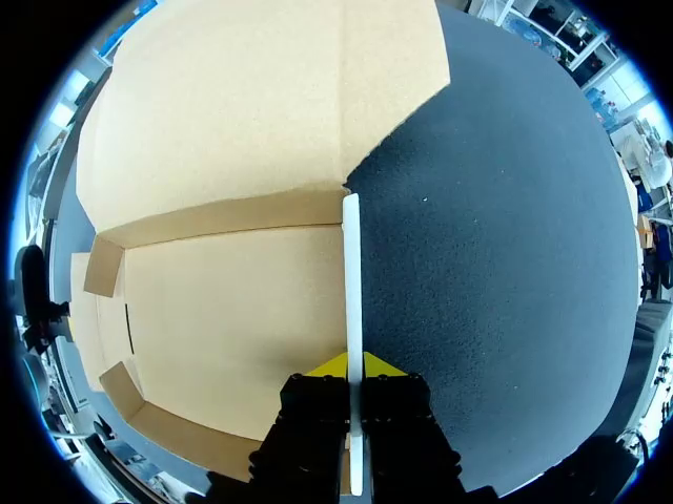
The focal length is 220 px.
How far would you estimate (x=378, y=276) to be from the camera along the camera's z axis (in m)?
0.111

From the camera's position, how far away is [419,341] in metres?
0.109

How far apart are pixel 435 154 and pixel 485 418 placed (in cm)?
17.7

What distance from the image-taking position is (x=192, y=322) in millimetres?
104

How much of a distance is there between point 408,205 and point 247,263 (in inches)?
3.59

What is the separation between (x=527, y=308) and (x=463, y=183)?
90 mm

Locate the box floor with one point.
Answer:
(243,316)

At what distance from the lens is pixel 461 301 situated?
110 mm

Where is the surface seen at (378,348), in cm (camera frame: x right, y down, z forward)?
(1.3, 4.1, 10.9)

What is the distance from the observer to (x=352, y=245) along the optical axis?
7.8 cm

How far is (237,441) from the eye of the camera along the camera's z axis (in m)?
0.099

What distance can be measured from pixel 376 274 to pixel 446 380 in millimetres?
74

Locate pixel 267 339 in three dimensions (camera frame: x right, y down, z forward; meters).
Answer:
(-0.043, 0.036, 0.103)

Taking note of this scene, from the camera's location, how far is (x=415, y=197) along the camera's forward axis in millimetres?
112

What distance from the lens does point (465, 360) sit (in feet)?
0.355
